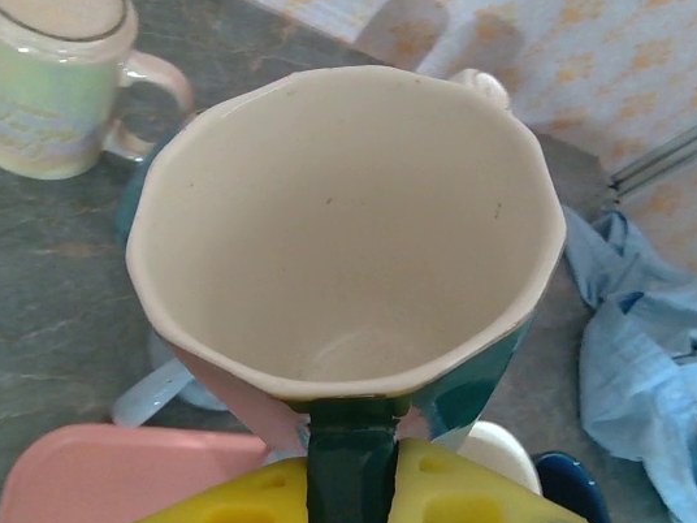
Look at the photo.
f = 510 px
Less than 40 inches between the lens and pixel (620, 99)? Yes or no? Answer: Yes.
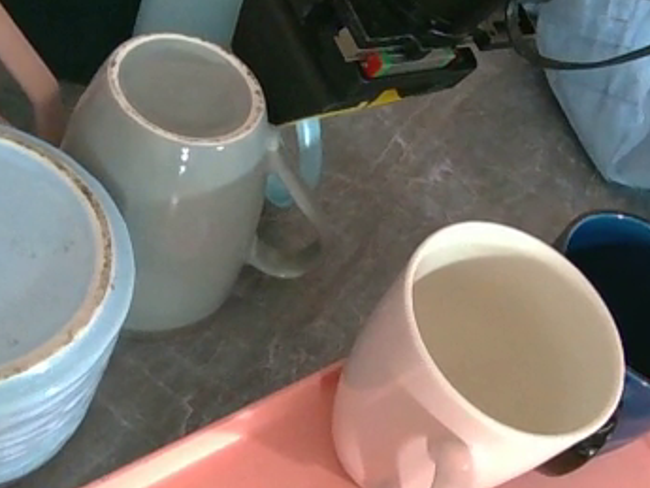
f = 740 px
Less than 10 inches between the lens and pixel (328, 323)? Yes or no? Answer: No.
